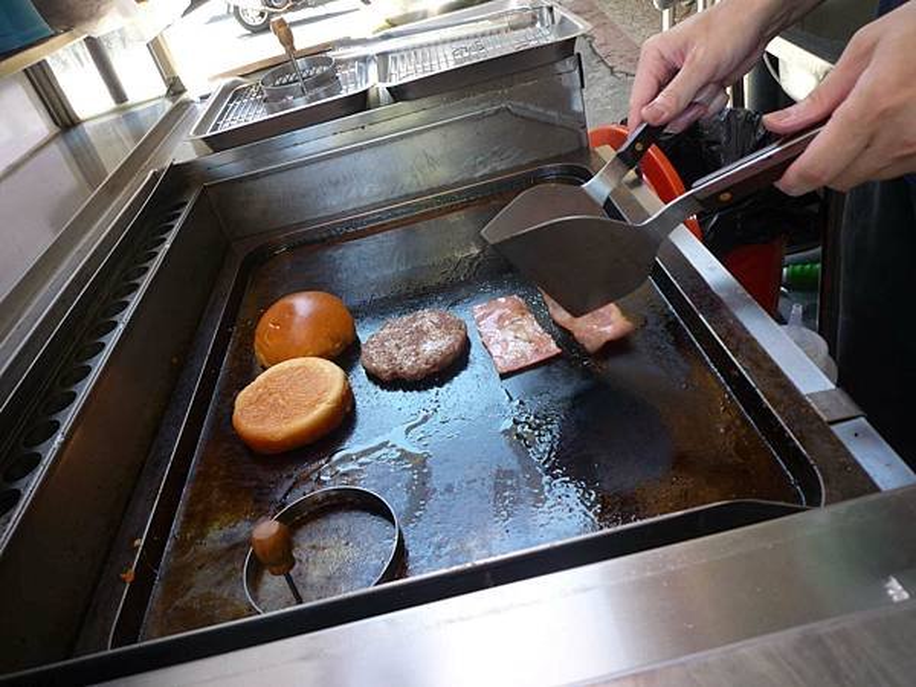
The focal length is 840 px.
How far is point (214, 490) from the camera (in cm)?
65.6
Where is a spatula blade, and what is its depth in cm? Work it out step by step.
Location: (582, 260)
Edges: (484, 237), (651, 264)
Size in pixels = √((651 - 484)² + (264 - 237)²) = 169 px
Actual size ≈ 12.6 cm
Depth = focal length · actual size / size in pixels = 840 · 12.6 / 169 = 62.6 cm
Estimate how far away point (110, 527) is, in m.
0.617
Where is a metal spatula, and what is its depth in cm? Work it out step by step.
Location: (619, 246)
Edges: (518, 267), (820, 127)
Size in pixels = √((820 - 518)² + (267 - 127)²) = 333 px
Actual size ≈ 24.7 cm
Depth = focal length · actual size / size in pixels = 840 · 24.7 / 333 = 62.3 cm
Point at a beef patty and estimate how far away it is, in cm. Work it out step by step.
Location: (414, 345)
Edges: (362, 362), (466, 328)
Size in pixels = √((466 - 362)² + (362 - 328)²) = 109 px
Actual size ≈ 9.4 cm
Depth = focal length · actual size / size in pixels = 840 · 9.4 / 109 = 72.4 cm
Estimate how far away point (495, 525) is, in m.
0.584
